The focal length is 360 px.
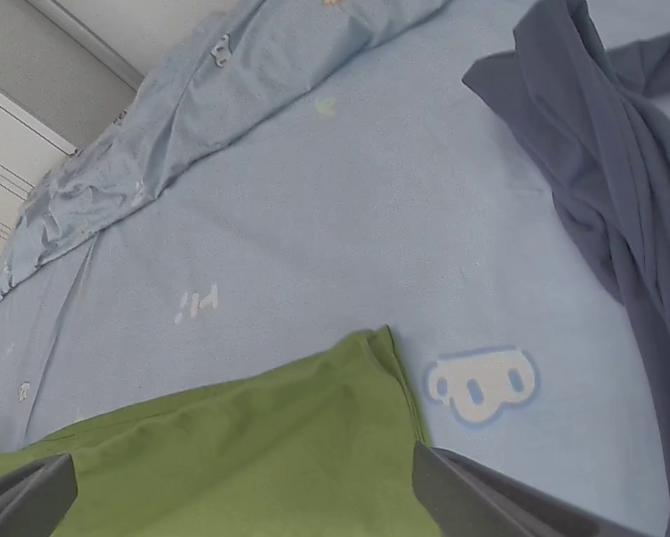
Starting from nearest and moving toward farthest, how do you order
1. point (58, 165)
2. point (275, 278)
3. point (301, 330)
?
1. point (301, 330)
2. point (275, 278)
3. point (58, 165)

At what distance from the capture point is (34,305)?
0.563 metres

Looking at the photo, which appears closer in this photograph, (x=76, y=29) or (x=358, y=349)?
(x=358, y=349)

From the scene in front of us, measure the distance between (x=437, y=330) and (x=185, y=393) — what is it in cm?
17.7

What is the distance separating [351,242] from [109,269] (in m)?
0.367

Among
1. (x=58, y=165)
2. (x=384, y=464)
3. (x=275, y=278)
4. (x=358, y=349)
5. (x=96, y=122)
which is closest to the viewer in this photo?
(x=384, y=464)

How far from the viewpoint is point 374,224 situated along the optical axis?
0.250m

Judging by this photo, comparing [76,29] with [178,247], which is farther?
[76,29]

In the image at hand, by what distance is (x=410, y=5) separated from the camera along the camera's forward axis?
0.333 metres

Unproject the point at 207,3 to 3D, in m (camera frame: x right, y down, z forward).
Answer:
(-0.407, -0.980, 1.106)

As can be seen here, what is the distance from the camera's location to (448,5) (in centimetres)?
33.5

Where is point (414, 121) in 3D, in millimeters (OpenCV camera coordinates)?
(65, -113, 280)

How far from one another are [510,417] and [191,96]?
48.8cm

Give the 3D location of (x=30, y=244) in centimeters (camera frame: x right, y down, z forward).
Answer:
(-68.2, -6.1, 63.9)

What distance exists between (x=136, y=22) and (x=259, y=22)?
1.127 metres

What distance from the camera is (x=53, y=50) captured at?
3.198 feet

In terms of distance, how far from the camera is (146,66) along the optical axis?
1.267 m

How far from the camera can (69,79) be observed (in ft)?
3.351

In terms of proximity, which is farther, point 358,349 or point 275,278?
point 275,278

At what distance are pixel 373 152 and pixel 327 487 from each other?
0.765ft

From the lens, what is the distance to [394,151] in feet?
0.900

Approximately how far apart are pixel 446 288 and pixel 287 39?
34.0cm

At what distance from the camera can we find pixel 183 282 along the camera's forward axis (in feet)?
1.070
